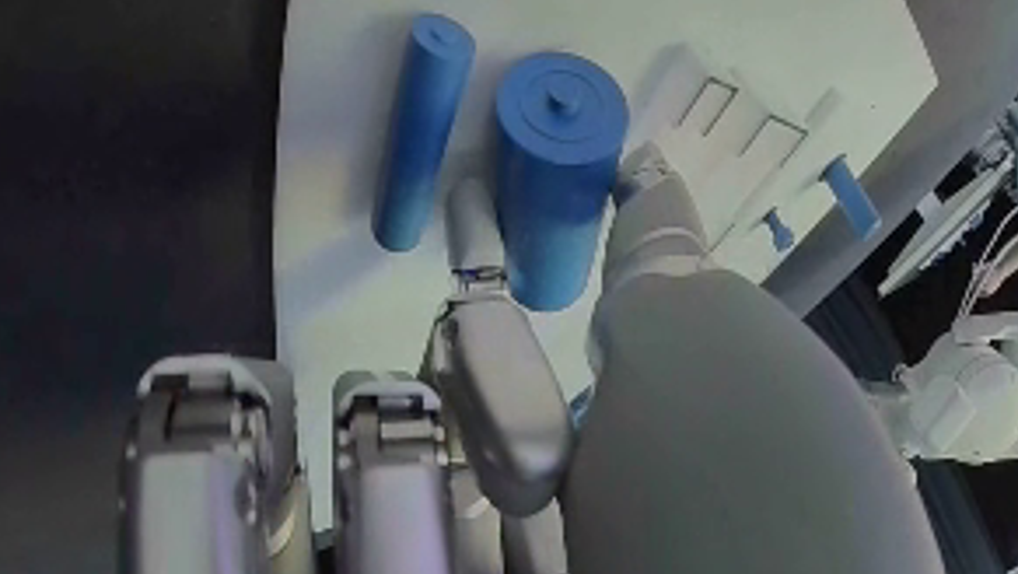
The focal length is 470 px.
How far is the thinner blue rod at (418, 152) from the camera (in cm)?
9.8
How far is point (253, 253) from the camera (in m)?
0.113
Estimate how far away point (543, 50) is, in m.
0.114
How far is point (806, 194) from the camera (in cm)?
27.3
